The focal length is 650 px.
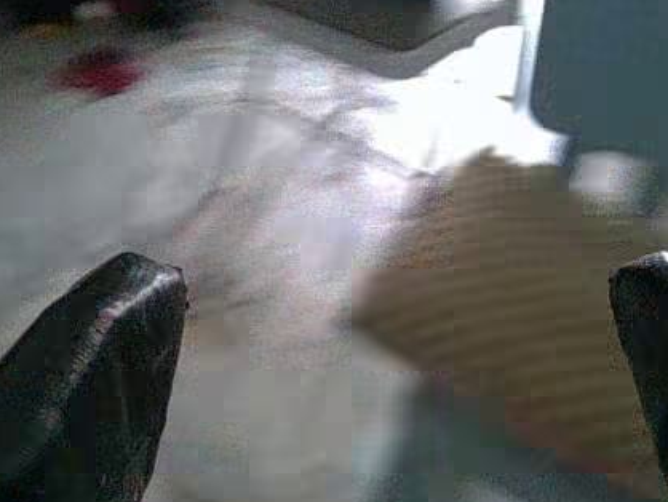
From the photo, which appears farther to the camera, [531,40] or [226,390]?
[226,390]

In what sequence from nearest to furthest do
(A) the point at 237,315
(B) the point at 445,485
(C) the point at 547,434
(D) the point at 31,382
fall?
(D) the point at 31,382 → (C) the point at 547,434 → (B) the point at 445,485 → (A) the point at 237,315

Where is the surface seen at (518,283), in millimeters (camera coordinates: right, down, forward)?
(159, 28, 553)

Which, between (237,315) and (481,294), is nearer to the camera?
(481,294)

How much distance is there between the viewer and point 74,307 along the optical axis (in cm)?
7.9

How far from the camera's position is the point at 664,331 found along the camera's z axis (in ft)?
0.285

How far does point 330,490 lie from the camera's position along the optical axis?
849mm

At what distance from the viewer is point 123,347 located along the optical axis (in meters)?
0.079

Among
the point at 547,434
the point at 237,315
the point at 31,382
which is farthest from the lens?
the point at 237,315

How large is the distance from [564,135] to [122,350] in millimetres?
628

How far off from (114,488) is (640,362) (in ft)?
0.245

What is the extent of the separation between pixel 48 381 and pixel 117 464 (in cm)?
1.7

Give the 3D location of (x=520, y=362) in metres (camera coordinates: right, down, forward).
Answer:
(0.148, 0.088, 0.511)

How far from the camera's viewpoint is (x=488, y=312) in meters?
0.538

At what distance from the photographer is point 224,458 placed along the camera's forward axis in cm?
87.1

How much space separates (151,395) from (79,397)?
0.022 m

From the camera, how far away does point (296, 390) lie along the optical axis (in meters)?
0.933

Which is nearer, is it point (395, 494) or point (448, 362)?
point (448, 362)

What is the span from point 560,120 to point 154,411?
2.017 feet

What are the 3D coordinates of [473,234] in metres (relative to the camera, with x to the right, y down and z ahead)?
(0.129, -0.015, 0.592)

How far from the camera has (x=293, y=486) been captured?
850mm

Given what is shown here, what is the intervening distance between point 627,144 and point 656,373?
58.3 cm

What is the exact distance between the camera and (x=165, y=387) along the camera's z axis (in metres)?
0.097
